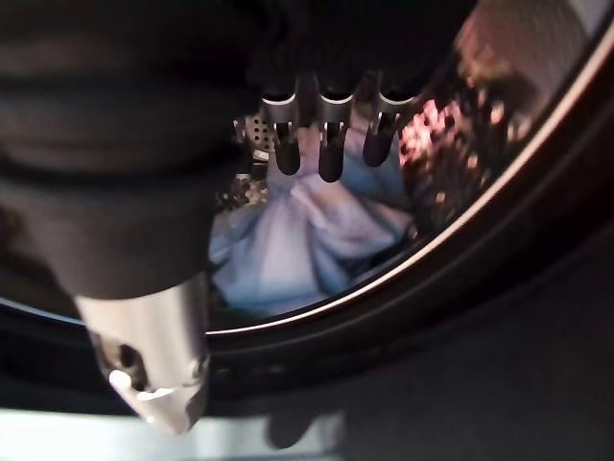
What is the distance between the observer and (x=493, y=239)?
143 millimetres

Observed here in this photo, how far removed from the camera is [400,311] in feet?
0.54

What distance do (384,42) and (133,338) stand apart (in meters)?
0.09

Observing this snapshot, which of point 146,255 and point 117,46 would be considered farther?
point 146,255

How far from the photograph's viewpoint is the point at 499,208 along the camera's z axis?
14.0cm

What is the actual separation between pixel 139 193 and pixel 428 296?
147 millimetres

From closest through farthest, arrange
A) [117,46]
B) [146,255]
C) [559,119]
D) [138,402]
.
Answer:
1. [117,46]
2. [146,255]
3. [138,402]
4. [559,119]

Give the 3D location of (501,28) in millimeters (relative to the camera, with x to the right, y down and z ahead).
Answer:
(115, -120, 167)

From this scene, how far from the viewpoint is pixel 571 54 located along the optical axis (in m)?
0.12

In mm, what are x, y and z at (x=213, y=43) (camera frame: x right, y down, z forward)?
(-12, -31, 47)

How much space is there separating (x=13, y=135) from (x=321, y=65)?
0.06m

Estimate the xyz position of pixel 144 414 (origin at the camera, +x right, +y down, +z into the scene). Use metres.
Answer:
(-0.043, 0.049, 0.088)

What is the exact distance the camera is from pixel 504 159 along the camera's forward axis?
146mm

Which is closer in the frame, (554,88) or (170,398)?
(170,398)

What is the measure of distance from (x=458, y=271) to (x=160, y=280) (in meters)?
0.14

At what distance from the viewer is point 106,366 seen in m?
0.08

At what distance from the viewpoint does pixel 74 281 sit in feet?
0.20

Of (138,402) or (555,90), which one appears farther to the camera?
(555,90)

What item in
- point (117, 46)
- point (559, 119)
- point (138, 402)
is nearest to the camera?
point (117, 46)

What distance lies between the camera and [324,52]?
6.4 centimetres

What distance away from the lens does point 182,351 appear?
0.08m

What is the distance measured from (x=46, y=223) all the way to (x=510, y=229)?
0.551ft
